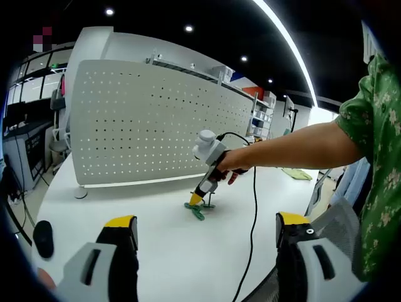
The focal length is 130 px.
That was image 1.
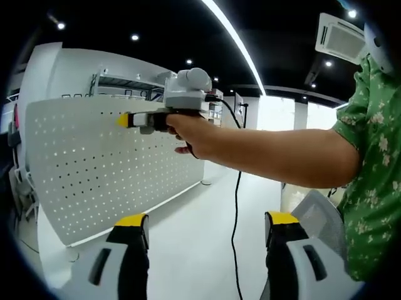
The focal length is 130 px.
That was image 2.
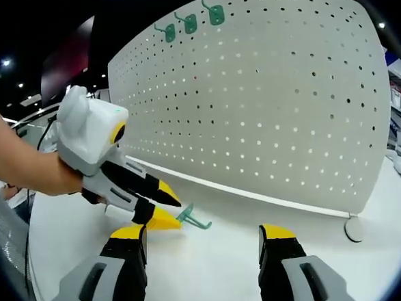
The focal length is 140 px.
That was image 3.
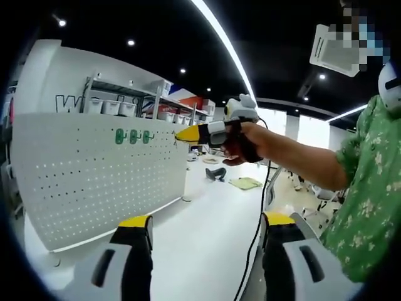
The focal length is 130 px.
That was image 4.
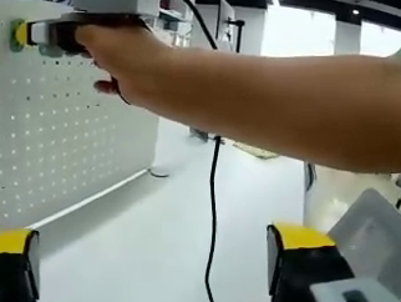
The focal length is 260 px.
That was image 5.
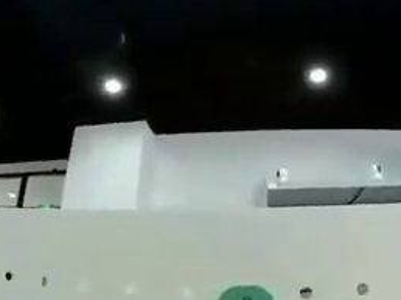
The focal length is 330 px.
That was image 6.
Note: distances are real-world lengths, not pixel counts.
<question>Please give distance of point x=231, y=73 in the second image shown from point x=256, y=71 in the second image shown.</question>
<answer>Roughly 150 centimeters.</answer>
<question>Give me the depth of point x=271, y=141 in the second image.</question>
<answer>Roughly 17 centimeters.</answer>
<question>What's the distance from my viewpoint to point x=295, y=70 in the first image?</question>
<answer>Roughly 251 centimeters.</answer>
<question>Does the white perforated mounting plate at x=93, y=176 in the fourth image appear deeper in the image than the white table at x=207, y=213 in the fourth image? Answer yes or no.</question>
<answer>No.</answer>
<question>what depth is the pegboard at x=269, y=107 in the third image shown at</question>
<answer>Roughly 17 centimeters.</answer>
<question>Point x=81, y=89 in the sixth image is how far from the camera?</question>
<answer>Roughly 287 centimeters.</answer>
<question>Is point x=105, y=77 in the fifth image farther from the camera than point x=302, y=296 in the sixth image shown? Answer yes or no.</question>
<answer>Yes.</answer>
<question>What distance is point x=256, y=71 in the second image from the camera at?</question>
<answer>Roughly 273 centimeters.</answer>
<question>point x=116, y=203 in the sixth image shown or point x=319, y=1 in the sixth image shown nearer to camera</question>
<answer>Point x=319, y=1 in the sixth image shown.</answer>
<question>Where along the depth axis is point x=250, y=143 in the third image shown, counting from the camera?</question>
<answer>Roughly 21 centimeters.</answer>
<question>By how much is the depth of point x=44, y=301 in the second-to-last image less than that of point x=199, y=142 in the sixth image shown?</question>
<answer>272 centimeters.</answer>
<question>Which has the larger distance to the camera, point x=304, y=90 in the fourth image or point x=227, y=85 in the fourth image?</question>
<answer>Point x=227, y=85 in the fourth image.</answer>
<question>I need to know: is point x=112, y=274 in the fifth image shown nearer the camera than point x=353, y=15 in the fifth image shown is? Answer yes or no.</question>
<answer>Yes.</answer>
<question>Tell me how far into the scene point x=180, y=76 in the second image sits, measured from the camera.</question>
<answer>Roughly 19 centimeters.</answer>
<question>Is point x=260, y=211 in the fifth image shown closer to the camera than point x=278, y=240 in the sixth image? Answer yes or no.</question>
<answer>No.</answer>
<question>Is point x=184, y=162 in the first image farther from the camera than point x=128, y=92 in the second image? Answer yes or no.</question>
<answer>No.</answer>
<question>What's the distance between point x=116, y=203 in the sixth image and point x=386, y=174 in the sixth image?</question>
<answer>Roughly 232 centimeters.</answer>
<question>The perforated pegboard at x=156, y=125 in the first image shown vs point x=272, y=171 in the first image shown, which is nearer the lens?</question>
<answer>The perforated pegboard at x=156, y=125 in the first image shown.</answer>
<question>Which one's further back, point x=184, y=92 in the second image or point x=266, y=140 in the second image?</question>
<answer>Point x=184, y=92 in the second image.</answer>
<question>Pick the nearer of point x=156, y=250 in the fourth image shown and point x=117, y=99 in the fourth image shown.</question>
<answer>Point x=156, y=250 in the fourth image shown.</answer>
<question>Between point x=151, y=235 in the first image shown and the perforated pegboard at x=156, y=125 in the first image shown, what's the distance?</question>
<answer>Roughly 30 centimeters.</answer>
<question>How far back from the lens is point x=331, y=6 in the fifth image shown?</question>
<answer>Roughly 471 centimeters.</answer>
